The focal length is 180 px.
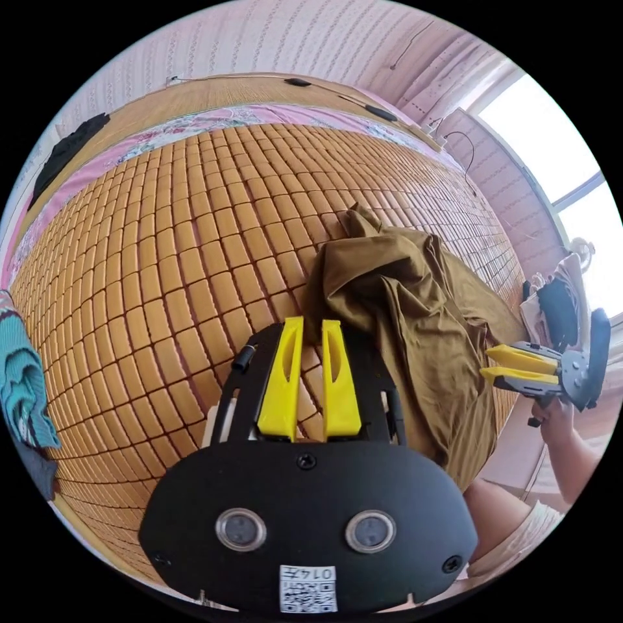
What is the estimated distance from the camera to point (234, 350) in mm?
138

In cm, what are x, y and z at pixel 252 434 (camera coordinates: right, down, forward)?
(-2.3, 4.2, 5.6)

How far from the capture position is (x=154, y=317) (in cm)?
11.9

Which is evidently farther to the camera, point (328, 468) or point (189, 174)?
point (189, 174)

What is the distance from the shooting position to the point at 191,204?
151 millimetres

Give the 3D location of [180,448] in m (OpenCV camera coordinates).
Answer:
(-0.111, 0.107, 0.101)

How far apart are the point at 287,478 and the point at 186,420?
12.2 centimetres

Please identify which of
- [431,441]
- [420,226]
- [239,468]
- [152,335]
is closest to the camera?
[239,468]

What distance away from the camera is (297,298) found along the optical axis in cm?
16.5

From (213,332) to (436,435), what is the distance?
27.5 centimetres

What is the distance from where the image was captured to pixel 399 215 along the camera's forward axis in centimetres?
24.8

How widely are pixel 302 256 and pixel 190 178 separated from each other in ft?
0.603

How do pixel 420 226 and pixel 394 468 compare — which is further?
pixel 420 226

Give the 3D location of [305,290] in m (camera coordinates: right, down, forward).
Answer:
(-0.010, -0.025, 0.166)

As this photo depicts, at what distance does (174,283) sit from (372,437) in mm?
178

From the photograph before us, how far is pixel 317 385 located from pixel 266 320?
0.236 ft

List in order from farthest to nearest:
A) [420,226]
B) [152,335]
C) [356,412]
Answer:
[420,226] → [152,335] → [356,412]

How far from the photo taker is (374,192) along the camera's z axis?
0.245 m

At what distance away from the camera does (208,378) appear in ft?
0.408

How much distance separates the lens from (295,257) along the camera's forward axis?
0.569 ft

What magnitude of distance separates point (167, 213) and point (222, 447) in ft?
0.738

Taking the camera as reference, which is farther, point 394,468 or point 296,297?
point 296,297

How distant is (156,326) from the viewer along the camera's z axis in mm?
118
